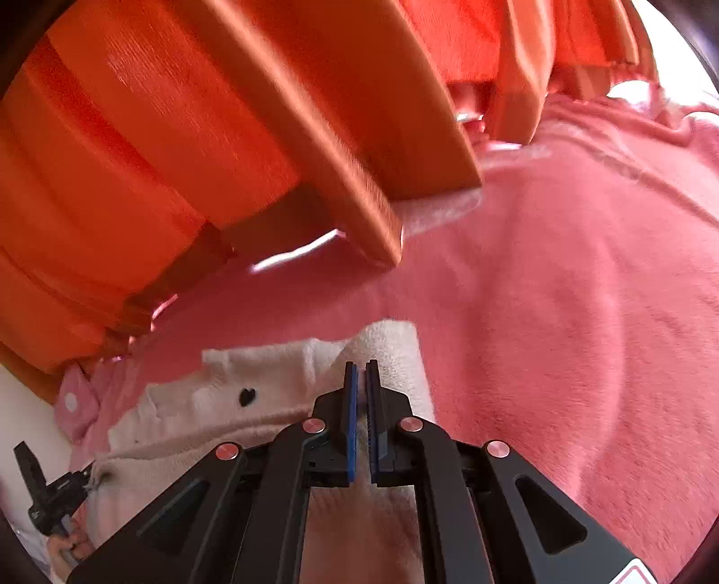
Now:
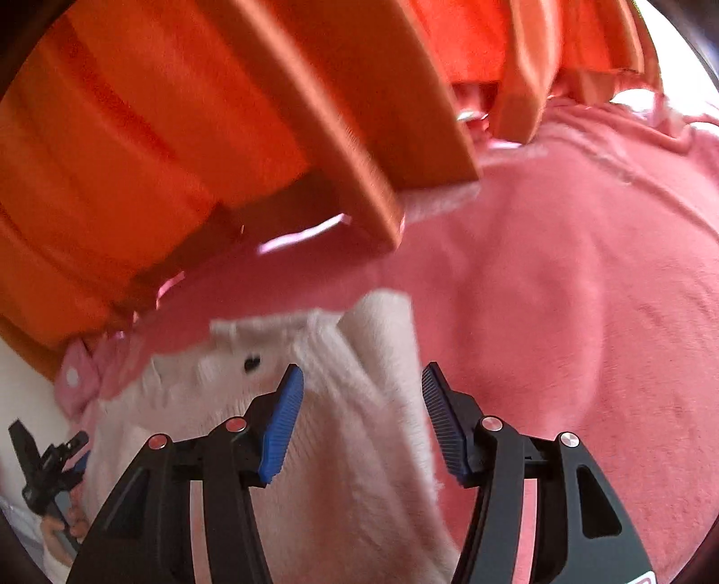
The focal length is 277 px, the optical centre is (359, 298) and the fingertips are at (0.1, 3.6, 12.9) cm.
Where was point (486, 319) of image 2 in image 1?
[500, 342]
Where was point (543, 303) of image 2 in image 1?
[559, 321]
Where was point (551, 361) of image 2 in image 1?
[572, 389]
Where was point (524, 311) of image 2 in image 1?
[539, 332]
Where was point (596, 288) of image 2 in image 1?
[614, 301]
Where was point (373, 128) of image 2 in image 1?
[366, 137]
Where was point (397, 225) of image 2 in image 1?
[396, 240]
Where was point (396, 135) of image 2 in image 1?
[390, 143]
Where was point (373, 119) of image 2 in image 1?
[365, 127]
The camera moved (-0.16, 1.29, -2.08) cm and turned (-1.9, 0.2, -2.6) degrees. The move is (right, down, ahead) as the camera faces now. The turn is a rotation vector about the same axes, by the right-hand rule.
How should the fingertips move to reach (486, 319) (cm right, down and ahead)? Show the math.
Match in image 1: (500, 342)
Lens distortion: too large to triangulate
Depth by eye ~ 18.7 cm
Right of the camera ~ 9.3 cm
Down from the camera ~ 1.5 cm
From the fingertips = (right, down, depth) - fingertips = (9.3, 1.5, 18.7) - (0.1, 3.6, 12.9) = (9.2, -2.1, 5.8) cm
If I closed now, would that point be between the fingertips? no
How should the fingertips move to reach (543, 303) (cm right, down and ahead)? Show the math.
Match in image 1: (559, 321)
Lens distortion: too large to triangulate
Depth by eye ~ 17.2 cm
Right of the camera ~ 13.6 cm
Down from the camera ~ 0.4 cm
From the fingertips = (right, down, depth) - fingertips = (13.6, 0.4, 17.2) - (0.1, 3.6, 12.9) = (13.5, -3.2, 4.3) cm
If I closed now, would that point be between the fingertips? no
